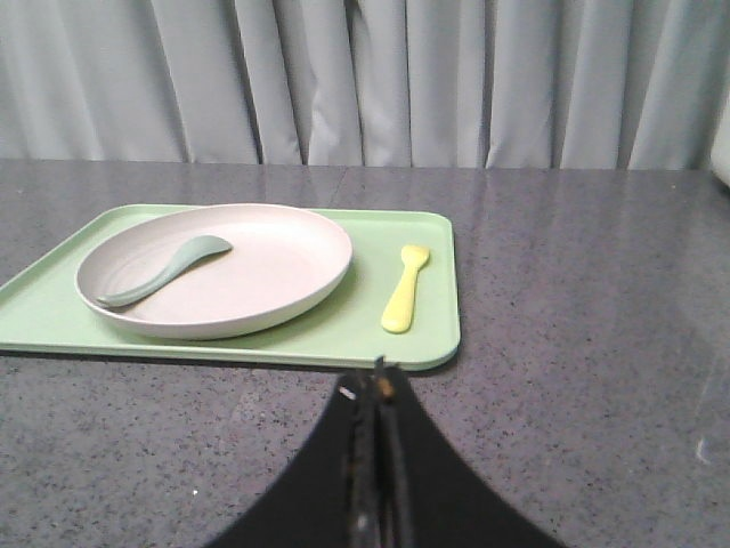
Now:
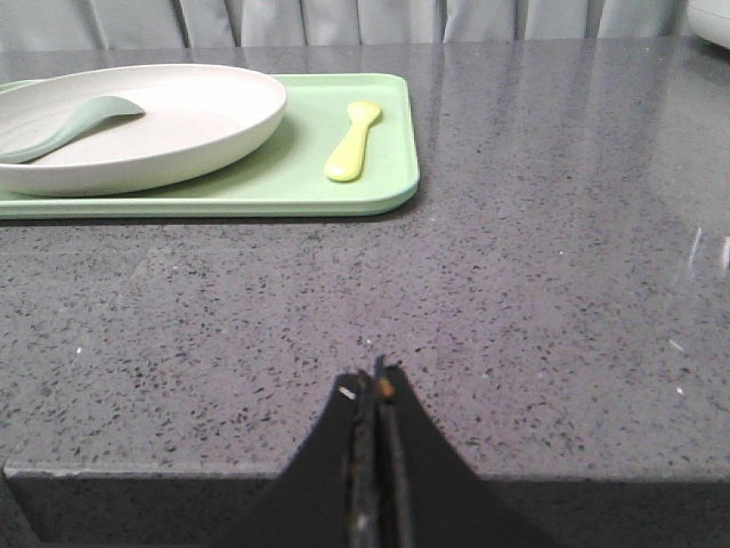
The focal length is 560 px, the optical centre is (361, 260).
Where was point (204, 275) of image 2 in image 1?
[286, 424]
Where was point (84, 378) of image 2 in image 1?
[201, 519]
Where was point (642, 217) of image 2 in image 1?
[648, 389]
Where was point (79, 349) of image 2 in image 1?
[194, 491]
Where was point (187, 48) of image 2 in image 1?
[261, 164]
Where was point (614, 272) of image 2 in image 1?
[619, 447]
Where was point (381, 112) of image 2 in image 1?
[429, 255]
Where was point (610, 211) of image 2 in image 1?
[621, 381]
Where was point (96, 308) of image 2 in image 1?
[204, 452]
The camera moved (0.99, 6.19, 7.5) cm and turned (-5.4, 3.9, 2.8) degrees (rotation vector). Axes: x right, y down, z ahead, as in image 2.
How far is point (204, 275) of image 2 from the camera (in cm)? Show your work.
Match in image 1: (286, 424)
Lens distortion: small
With the camera's turn undone = (286, 424) rotated by (5.4, -3.9, -2.8) degrees = (256, 374)
Shift in y = 374 − 275 = 99 px
Pixels from centre = 374 − 260 = 114 px
Depth = (focal length × move down − pixels from centre × move ahead) ÷ shift = (560 × 6.19 − 114 × 7.5) ÷ 99 = (3466.4 − 855) ÷ 99 = 2611.4 ÷ 99 = 26.4 cm
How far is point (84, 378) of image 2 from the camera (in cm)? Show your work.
Match in image 1: (201, 519)
Lens distortion: small
With the camera's turn undone = (201, 519) rotated by (5.4, -3.9, -2.8) degrees = (177, 470)
Shift in x = 177 − 84 = 93 px
Pixels from centre = 177 − 361 = -184 px
Depth = (focal length × move right − pixels from centre × move ahead) ÷ shift = (560 × 0.99 − (-184) × 7.5) ÷ 93 = (554.4 − (-1380)) ÷ 93 = 1934.4 ÷ 93 = 20.8 cm
